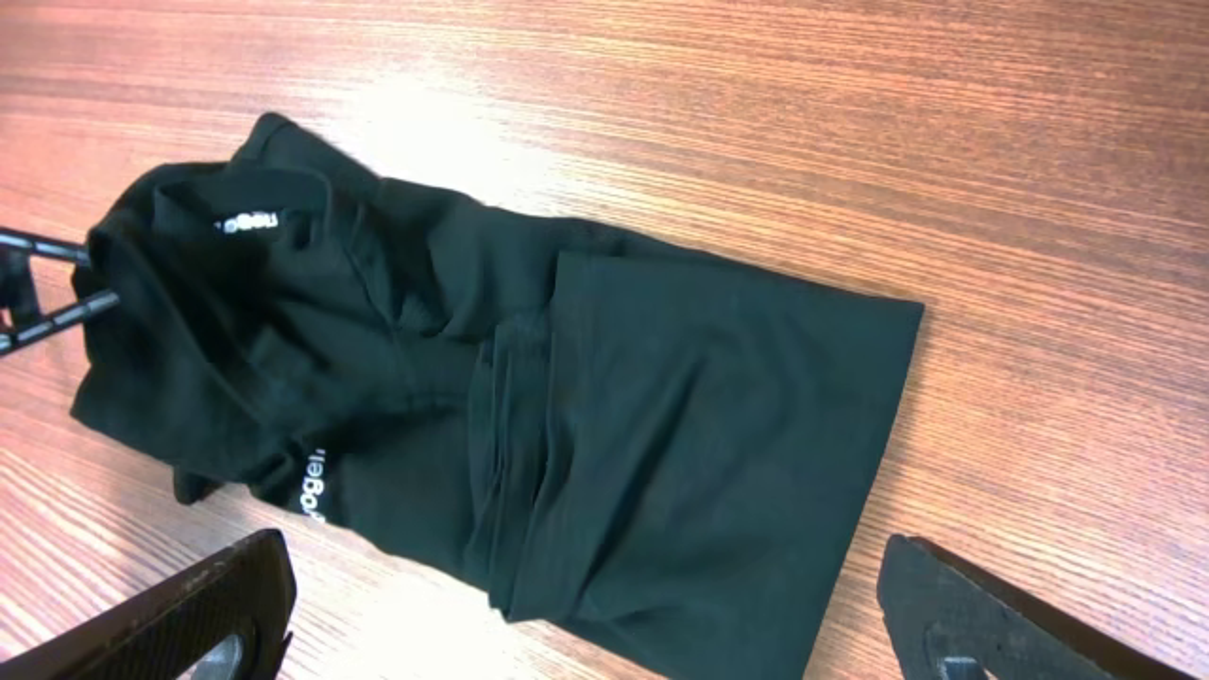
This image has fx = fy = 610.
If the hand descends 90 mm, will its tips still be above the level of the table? yes
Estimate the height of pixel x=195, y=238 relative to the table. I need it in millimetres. approx. 41 mm
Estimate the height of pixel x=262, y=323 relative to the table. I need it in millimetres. approx. 23 mm
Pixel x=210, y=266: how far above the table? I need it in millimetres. approx. 40 mm
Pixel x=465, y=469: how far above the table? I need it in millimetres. approx. 0 mm
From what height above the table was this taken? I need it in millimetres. approx. 281 mm
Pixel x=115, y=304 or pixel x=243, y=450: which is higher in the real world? pixel x=115, y=304
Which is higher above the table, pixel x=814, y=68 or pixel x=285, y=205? pixel x=285, y=205
